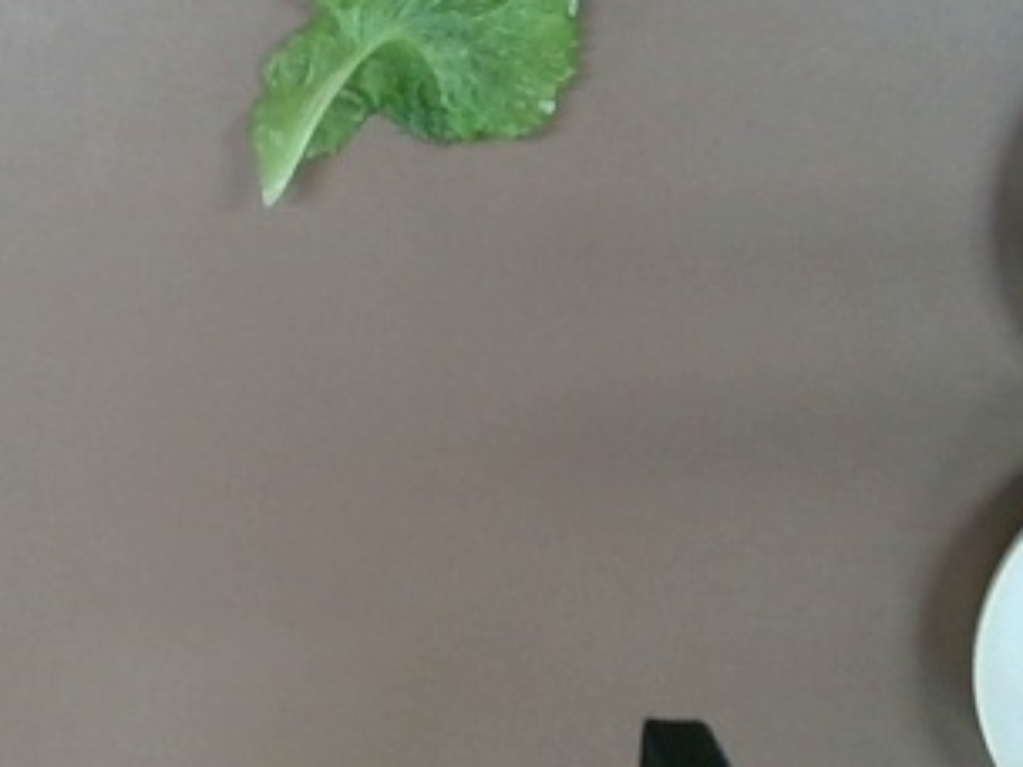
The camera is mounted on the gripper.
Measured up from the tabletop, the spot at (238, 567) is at 0.000 meters.
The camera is 0.608 meters above the tabletop.
